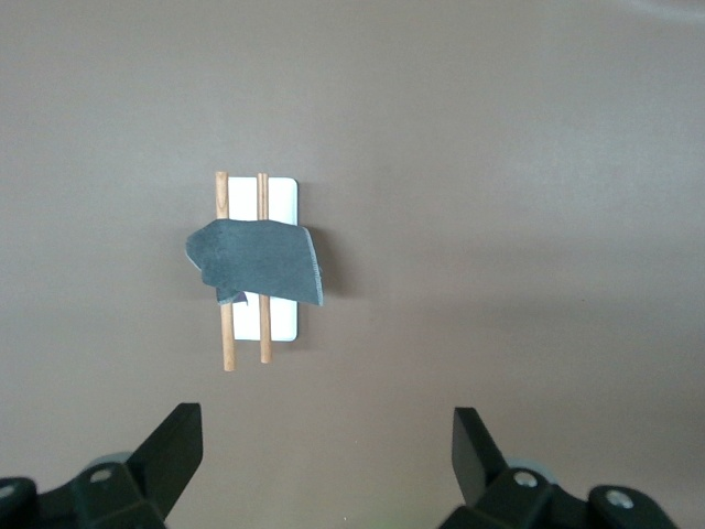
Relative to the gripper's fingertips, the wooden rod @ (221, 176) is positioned 0.146 m to the left, 0.140 m up and 0.343 m forward.
